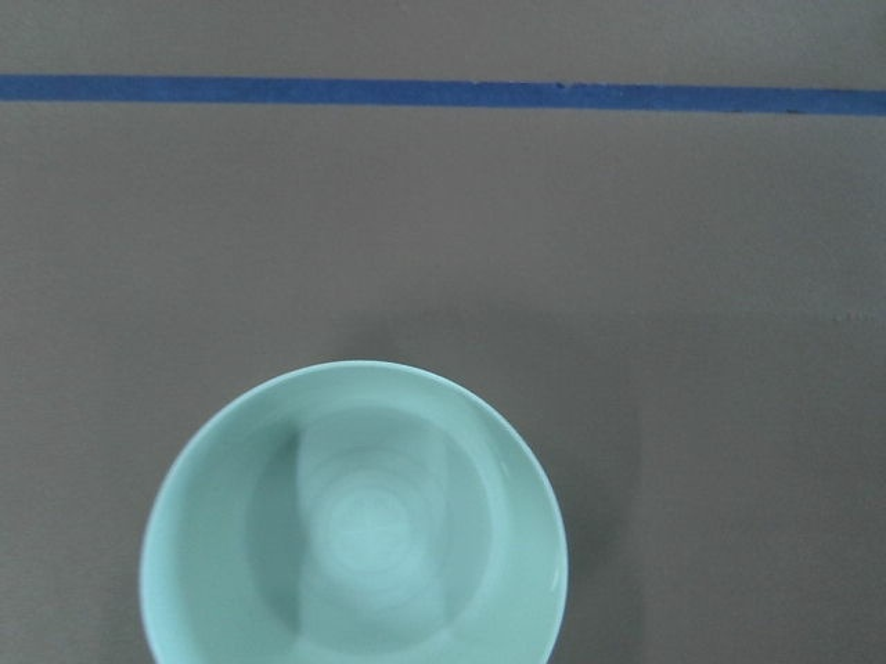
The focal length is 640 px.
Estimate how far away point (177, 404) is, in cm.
22.4
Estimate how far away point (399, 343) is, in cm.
22.8
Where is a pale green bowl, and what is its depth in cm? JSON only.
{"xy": [357, 515], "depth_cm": 22.3}
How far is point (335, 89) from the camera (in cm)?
23.1
